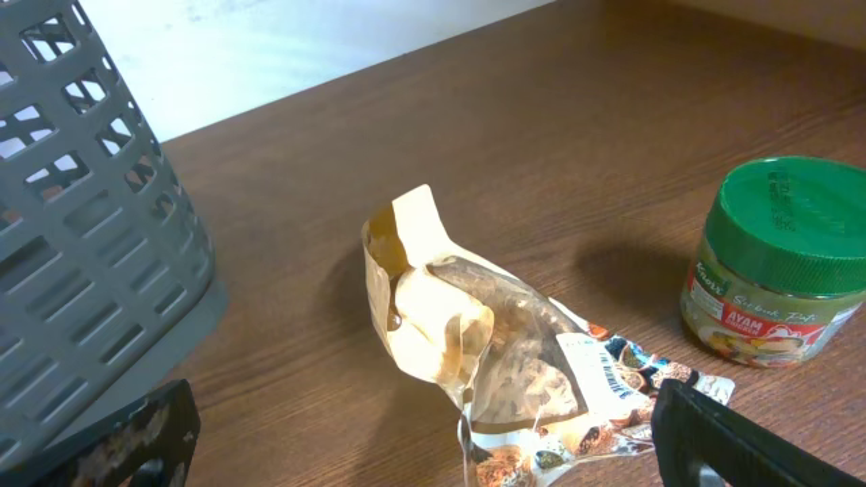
Operator: Tell the distance of the fingers tips to the green-lidded jar. [inches] Just the number.
Robot: 6.7
Operator: Is the crinkled snack bag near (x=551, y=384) on the left or right of the gripper as seen in the photo?
Robot: right
Operator: How far must you still advance to be level with the crinkled snack bag, in inches? Just the number.
Robot: 2.9
